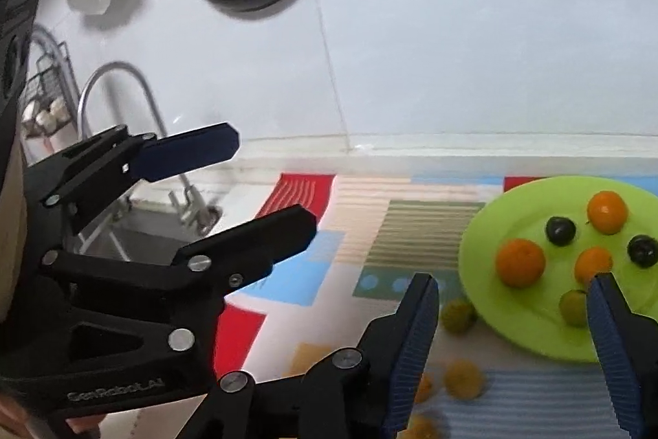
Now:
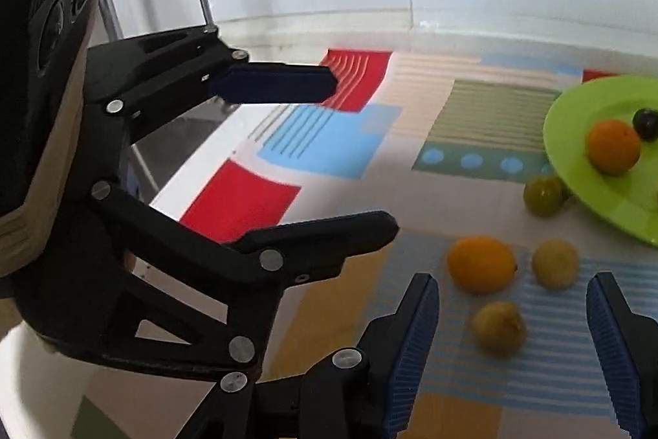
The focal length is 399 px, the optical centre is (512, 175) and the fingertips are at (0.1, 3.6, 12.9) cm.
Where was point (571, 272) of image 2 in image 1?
[476, 387]
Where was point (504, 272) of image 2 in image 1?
[424, 387]
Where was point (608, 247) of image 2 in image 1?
[515, 359]
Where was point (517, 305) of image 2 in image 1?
[436, 413]
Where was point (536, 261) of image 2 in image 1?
[447, 378]
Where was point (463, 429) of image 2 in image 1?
out of view
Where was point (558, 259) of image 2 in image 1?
[461, 379]
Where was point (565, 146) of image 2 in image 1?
[479, 265]
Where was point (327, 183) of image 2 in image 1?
[286, 310]
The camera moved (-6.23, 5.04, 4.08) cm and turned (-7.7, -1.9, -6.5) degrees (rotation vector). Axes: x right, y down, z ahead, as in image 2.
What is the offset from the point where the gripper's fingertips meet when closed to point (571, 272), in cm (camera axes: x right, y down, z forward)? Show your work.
Match in image 1: (476, 387)
Lens distortion: too large to triangulate
Depth ≈ 21.5 cm
Right of the camera ≈ 3.3 cm
Down from the camera ≈ 5.4 cm
Offset = (right, down, depth) − fingertips = (3.3, 5.4, 21.5) − (0.1, 3.6, 12.9) = (3.2, 1.8, 8.6) cm
If I closed now, would that point be between the fingertips? no
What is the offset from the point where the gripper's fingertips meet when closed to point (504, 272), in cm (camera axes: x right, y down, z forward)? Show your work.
Match in image 1: (424, 387)
Lens distortion: too large to triangulate
Depth ≈ 21.0 cm
Right of the camera = (x − centre x) × depth / focal length = (504 − 512) × 21.0 / 399 = -0.4 cm
Down from the camera = (y − centre y) × depth / focal length = (272 − 175) × 21.0 / 399 = 5.1 cm
Offset = (right, down, depth) − fingertips = (-0.4, 5.1, 21.0) − (0.1, 3.6, 12.9) = (-0.5, 1.5, 8.1) cm
If I closed now, would that point be between the fingertips? no
